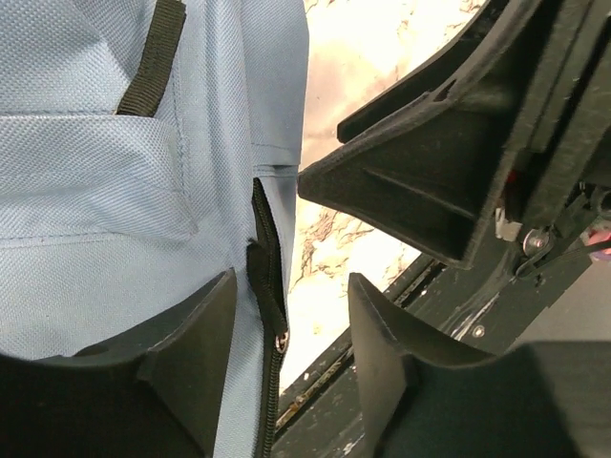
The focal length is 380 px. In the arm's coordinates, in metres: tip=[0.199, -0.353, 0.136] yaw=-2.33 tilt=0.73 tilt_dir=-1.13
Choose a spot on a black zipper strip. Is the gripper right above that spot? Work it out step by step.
Black zipper strip: pixel (140, 100)
Going straight down, the gripper lands at: (276, 262)
Error right in the image ≈ -0.050 m
Error up in the image ≈ 0.066 m
Image right, in the arm's axes = (cos(yaw), sin(yaw)) = (cos(-2.33), sin(-2.33)) = (-0.688, -0.725)
Image up, in the arm's axes = (-sin(yaw), cos(yaw)) = (0.725, -0.688)
Move = error right × image right + error up × image up = -0.050 × (-0.688, -0.725) + 0.066 × (0.725, -0.688) = (0.082, -0.009) m
Target = tip + move = (0.199, -0.353) + (0.082, -0.009) = (0.281, -0.362) m
Distance to move = √(0.082² + (-0.009)²) = 0.082 m
Lined up (within 0.02 m)? 0.082 ≥ 0.02, so no
